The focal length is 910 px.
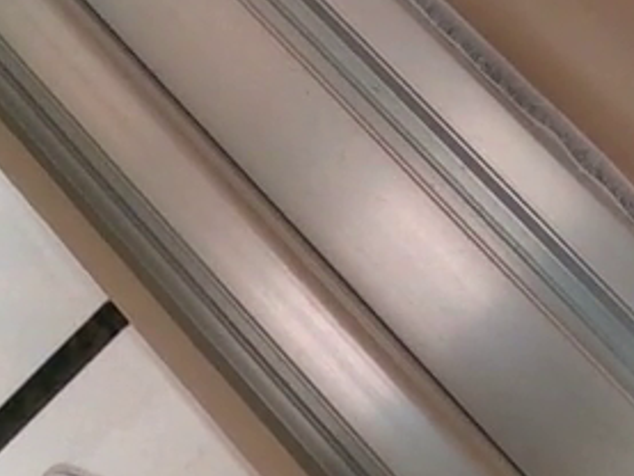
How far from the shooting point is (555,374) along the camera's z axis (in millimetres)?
115

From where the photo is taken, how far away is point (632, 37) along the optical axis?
0.12 m

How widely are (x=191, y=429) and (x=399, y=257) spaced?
3.8 centimetres

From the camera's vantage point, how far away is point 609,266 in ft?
0.38

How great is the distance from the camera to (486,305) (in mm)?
119

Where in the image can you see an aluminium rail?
(417, 330)

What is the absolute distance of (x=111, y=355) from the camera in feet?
0.34

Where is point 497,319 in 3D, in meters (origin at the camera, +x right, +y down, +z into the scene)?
(0.024, 0.011, 0.118)

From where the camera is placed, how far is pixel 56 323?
108 mm

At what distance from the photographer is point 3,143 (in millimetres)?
116

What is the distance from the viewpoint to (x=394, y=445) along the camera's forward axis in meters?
0.10

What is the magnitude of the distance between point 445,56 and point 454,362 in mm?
42

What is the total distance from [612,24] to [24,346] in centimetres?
8.5

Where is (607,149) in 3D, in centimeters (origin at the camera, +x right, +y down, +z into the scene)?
(3.8, -1.2, 11.9)
